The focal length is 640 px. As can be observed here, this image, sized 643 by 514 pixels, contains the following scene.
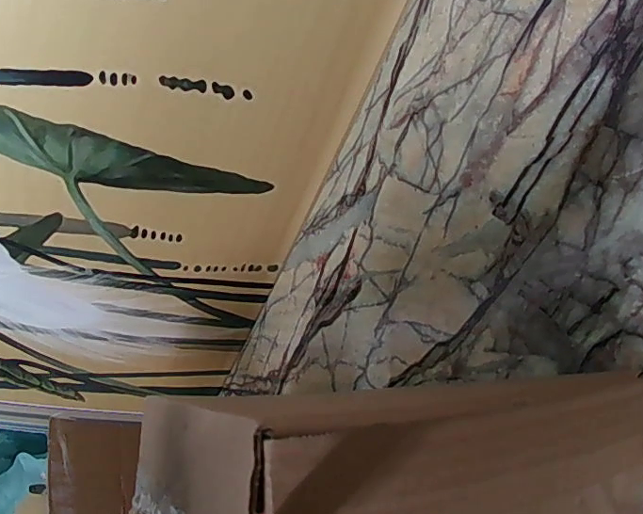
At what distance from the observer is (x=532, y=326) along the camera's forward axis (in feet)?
1.025

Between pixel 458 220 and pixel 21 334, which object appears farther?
pixel 21 334

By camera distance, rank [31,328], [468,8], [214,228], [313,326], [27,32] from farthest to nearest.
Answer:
[31,328]
[214,228]
[313,326]
[27,32]
[468,8]

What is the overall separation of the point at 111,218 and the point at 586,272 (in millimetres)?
477

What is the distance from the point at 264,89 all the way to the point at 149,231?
205mm

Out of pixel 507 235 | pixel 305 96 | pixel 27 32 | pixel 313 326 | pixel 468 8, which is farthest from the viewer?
pixel 313 326

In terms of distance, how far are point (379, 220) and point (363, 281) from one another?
0.050m

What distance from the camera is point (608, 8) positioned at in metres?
0.266

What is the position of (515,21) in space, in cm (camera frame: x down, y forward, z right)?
(-13.3, 33.5, 11.4)

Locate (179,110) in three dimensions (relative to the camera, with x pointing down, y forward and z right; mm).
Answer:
(-126, 530, -123)

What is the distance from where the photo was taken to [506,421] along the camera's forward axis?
0.194 metres

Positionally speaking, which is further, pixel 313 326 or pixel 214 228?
pixel 214 228

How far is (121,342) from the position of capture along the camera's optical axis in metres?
0.787

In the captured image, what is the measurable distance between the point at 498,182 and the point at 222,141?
29.6cm

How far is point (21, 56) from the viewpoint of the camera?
0.454 m

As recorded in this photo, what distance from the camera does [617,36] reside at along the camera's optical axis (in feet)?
0.858

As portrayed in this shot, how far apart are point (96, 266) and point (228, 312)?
0.178m

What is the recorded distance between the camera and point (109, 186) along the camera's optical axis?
58.3 cm

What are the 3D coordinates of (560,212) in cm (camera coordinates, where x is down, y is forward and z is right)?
(-2.0, 29.9, 12.0)

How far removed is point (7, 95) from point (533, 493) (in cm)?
49.4

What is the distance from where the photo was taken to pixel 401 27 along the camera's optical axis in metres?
0.466

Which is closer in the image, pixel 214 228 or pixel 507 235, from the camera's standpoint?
pixel 507 235

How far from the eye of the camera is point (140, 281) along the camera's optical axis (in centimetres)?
69.6
